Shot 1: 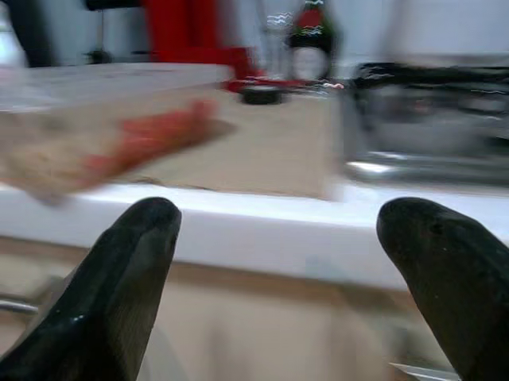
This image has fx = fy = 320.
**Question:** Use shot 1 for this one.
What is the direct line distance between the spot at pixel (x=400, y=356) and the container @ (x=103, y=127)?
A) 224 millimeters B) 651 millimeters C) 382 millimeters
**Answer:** A) 224 millimeters

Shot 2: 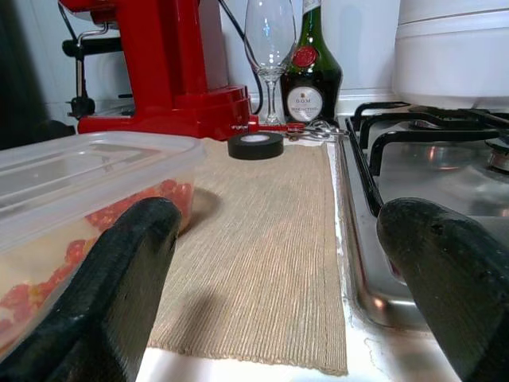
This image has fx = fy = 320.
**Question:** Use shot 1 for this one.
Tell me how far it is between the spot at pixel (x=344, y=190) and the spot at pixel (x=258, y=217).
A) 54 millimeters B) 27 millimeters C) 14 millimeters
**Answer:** A) 54 millimeters

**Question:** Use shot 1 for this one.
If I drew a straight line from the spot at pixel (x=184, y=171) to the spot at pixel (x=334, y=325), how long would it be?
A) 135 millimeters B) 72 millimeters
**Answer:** A) 135 millimeters

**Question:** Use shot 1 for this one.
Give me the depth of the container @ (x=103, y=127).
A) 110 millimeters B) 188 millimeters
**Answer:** B) 188 millimeters

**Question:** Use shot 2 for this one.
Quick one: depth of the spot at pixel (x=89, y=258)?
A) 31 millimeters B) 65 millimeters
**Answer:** B) 65 millimeters

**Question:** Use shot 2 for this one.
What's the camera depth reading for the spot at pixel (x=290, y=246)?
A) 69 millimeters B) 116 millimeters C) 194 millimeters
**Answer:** C) 194 millimeters

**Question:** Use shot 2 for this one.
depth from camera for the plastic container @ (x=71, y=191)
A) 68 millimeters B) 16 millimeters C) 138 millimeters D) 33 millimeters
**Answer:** C) 138 millimeters

